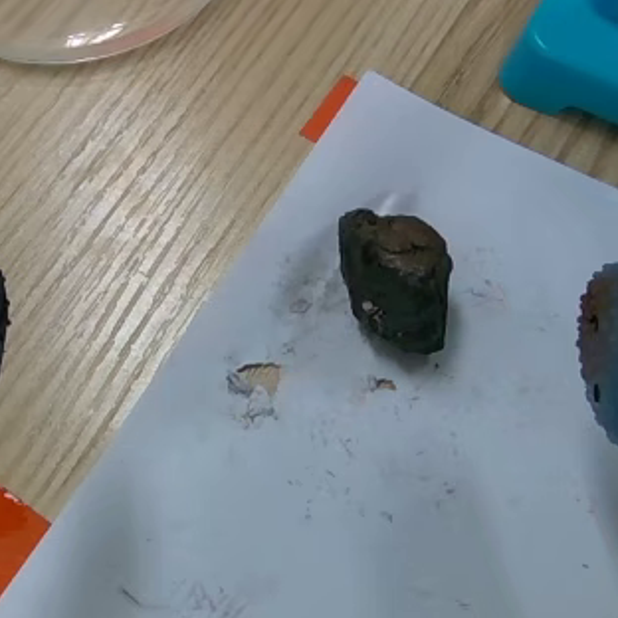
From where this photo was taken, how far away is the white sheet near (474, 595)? 12.9 cm.
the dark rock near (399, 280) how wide 1.9 cm.
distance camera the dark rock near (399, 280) 13.4 cm.
